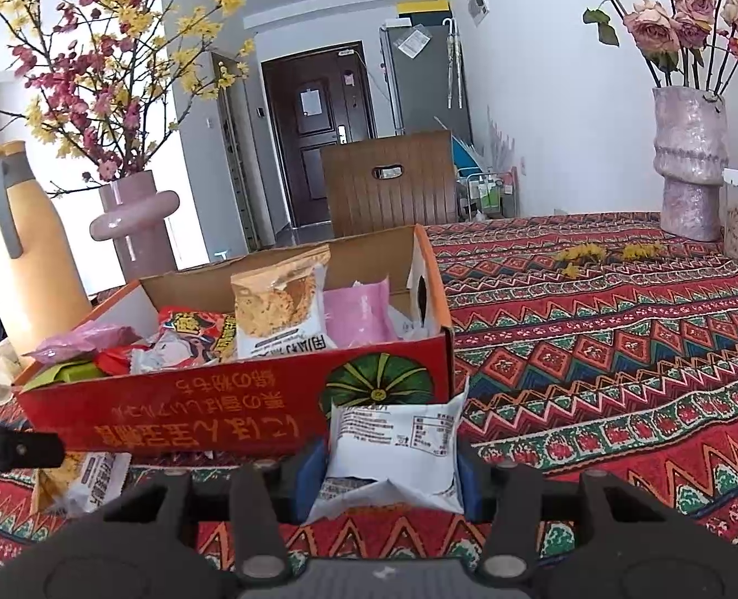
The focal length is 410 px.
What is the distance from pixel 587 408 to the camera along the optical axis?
216 mm

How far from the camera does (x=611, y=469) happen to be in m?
0.168

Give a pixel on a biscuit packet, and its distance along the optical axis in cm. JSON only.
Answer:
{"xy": [81, 481], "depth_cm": 18.4}

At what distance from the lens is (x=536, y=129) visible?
151.6 cm

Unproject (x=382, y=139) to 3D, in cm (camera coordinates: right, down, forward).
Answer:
(3.8, -48.6, 117.9)

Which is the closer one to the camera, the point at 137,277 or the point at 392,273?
the point at 392,273

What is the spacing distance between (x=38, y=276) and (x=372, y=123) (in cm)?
455.6

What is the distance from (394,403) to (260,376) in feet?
0.227

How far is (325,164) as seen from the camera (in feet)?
3.968

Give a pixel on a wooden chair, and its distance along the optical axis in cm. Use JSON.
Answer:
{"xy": [391, 183], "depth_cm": 119.3}

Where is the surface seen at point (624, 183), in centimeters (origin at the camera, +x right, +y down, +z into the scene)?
(67.7, -33.5, 92.1)

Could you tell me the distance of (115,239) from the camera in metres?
0.520

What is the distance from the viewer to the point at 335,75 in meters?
4.240

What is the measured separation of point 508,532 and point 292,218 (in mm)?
4960

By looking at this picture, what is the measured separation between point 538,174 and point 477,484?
1758mm

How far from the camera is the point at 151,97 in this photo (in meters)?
0.476

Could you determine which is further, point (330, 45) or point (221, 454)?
point (330, 45)

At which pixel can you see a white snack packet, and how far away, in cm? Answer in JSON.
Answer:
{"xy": [393, 448], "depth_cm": 12.4}

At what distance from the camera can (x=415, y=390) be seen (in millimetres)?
199

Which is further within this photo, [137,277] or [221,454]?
[137,277]

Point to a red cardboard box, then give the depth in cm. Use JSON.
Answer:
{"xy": [231, 410], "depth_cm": 21.0}
